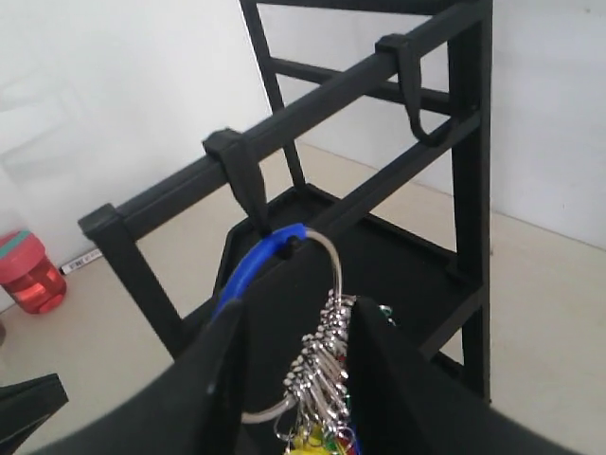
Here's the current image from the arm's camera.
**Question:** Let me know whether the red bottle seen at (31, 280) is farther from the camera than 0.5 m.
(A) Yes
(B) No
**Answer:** A

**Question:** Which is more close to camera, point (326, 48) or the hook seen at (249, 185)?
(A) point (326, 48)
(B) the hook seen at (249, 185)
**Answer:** B

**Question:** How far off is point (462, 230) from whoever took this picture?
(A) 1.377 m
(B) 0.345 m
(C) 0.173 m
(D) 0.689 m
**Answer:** B

